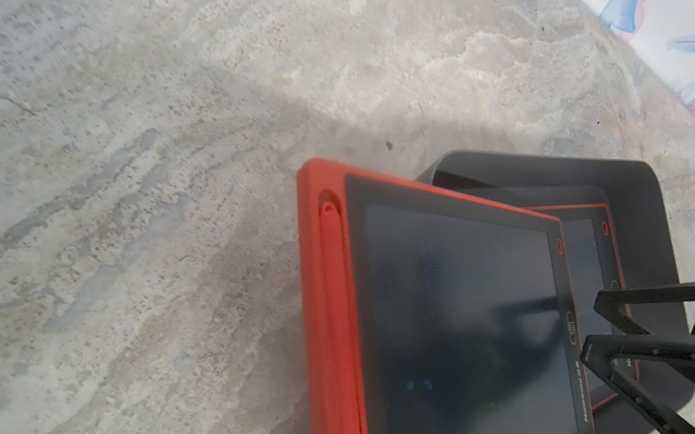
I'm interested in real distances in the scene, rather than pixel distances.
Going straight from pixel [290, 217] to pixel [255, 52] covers 8 cm.
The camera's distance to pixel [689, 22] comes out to 45 cm.
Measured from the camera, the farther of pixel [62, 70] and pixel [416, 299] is pixel [62, 70].
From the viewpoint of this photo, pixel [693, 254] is 44 cm away.
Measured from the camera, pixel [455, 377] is 14 cm away.
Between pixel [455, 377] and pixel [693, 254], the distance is 47 cm.
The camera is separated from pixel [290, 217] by 20 cm.
